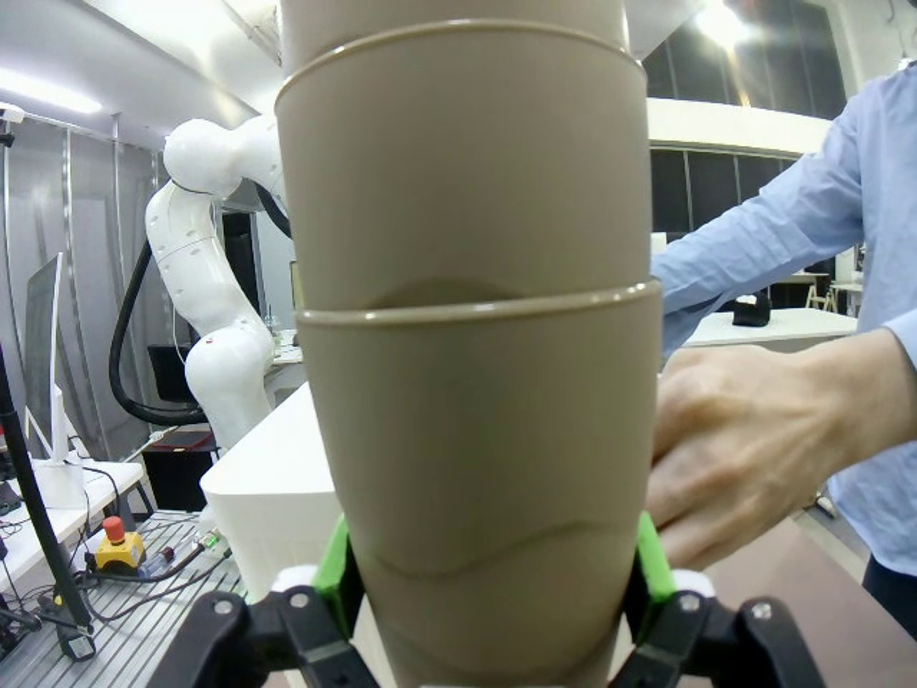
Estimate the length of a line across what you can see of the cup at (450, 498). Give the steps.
True span: about 6.3 cm
Opposite edges: (343, 507), (644, 482)
Apparent span = sqrt((644 - 343)^2 + (507 - 482)^2) = 302 px
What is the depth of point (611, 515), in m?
0.096
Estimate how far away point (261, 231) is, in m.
5.421
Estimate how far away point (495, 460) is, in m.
0.084
